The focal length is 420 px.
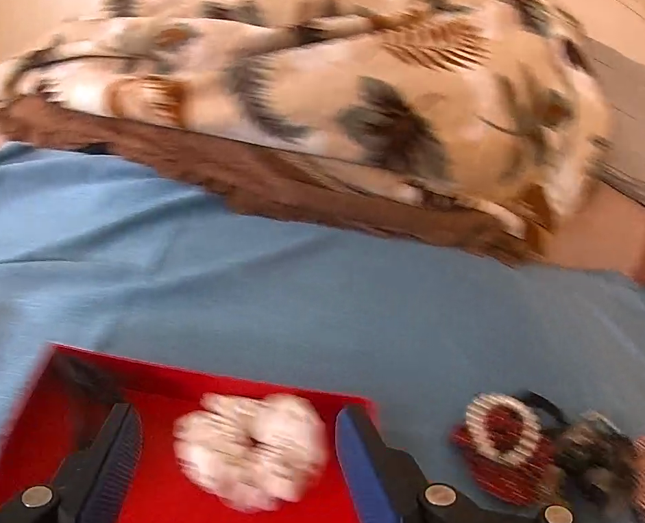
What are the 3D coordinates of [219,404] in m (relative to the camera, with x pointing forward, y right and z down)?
(0.255, -0.065, 0.093)

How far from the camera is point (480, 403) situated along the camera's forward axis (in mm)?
325

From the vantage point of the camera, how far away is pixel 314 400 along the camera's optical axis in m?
0.280

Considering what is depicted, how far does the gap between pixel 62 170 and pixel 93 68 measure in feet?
0.517

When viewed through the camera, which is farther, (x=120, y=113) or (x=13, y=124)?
(x=13, y=124)

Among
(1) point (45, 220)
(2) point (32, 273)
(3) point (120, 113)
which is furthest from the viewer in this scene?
(3) point (120, 113)

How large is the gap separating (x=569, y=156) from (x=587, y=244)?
19.4cm

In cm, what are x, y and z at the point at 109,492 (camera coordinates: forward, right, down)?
(7.4, -4.5, 5.1)

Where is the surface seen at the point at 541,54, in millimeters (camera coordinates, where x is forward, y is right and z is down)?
(481, 317, -290)

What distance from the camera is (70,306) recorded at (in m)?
0.318

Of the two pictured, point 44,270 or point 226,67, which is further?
point 226,67

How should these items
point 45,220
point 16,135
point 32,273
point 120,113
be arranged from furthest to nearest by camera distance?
point 16,135, point 120,113, point 45,220, point 32,273

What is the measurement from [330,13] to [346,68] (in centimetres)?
14.9

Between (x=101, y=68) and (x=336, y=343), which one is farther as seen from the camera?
(x=101, y=68)

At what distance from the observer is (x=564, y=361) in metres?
0.419

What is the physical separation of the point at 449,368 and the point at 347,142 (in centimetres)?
25.9

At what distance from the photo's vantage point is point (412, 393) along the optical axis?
340 millimetres

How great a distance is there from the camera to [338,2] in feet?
1.776

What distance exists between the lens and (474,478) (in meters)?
0.282

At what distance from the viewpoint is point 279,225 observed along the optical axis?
50.0 centimetres

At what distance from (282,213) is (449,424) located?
1.041 ft

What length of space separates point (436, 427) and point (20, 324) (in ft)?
1.187

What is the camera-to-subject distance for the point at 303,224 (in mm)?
515
